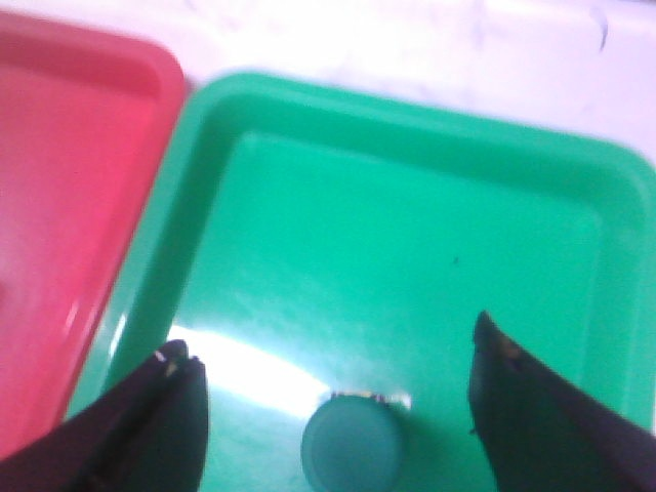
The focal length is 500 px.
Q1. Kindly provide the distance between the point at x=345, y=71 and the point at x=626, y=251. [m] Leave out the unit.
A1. 0.188

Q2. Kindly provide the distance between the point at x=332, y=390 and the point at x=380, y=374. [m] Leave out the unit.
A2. 0.026

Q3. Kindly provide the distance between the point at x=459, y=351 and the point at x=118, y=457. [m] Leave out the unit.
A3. 0.213

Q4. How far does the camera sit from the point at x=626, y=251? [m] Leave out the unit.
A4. 0.249

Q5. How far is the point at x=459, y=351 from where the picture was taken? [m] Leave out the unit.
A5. 0.261

